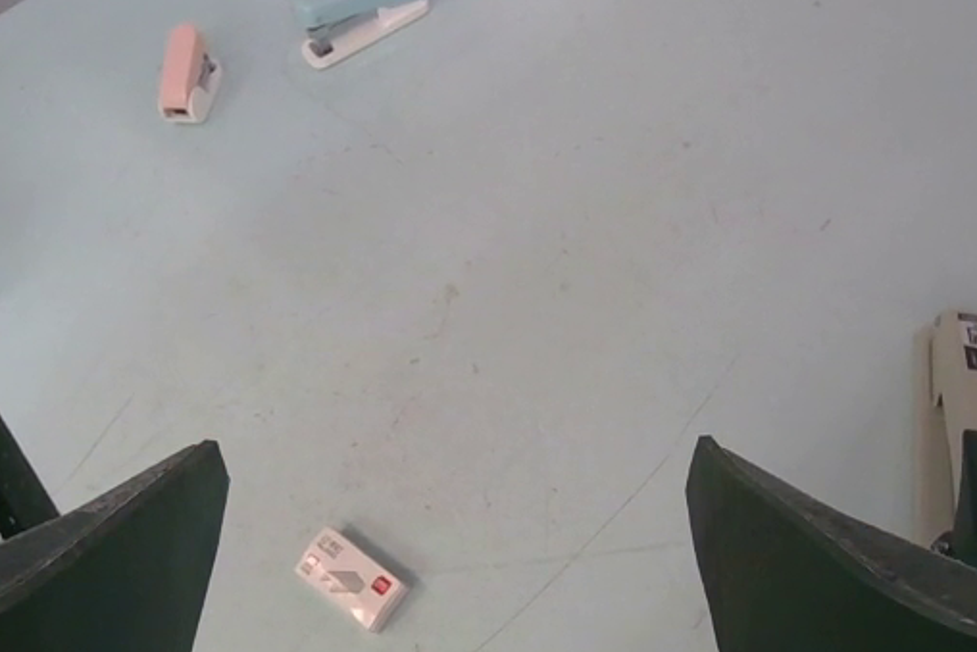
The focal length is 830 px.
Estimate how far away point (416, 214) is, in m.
0.555
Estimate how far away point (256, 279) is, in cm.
54.9
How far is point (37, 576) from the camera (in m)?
0.086
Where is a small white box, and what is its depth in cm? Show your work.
Pixel: (339, 570)
Edge pixels: (308, 546), (392, 610)
Size in the image = √((392 - 308)² + (610 - 546)²) = 106 px
Physical size ≈ 5.7 cm
Depth = focal length × physical size / size in the image = 830 × 5.7 / 106 = 44.6 cm
